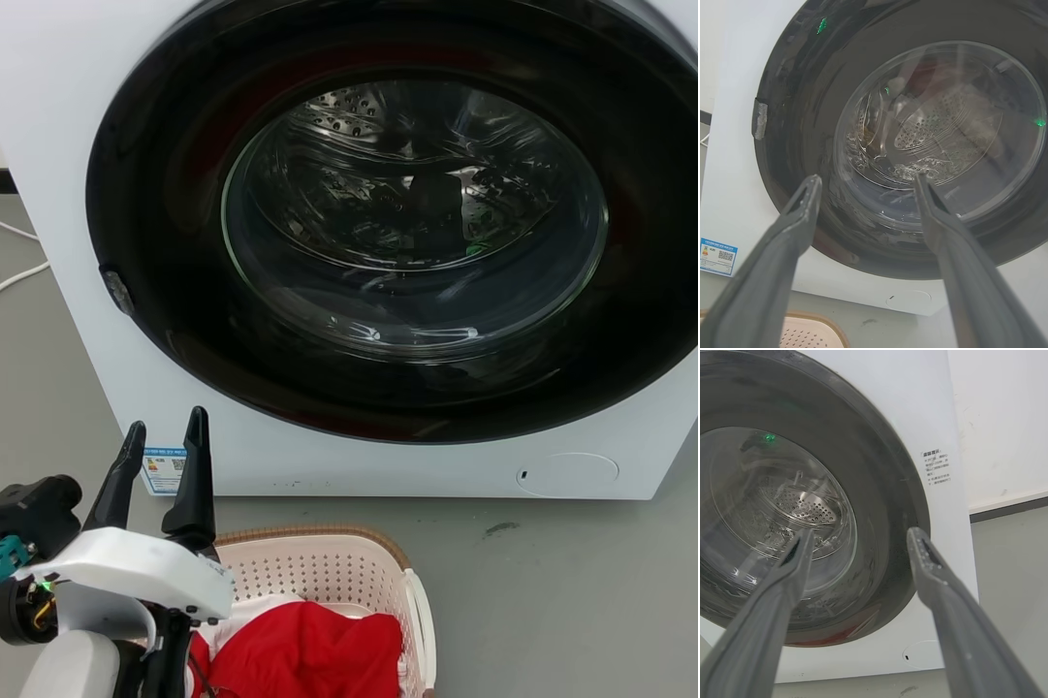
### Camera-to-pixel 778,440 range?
330 millimetres

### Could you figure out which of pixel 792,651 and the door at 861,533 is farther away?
pixel 792,651

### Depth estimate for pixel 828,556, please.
436 millimetres

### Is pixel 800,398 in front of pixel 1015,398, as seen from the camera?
yes

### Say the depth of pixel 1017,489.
893 millimetres

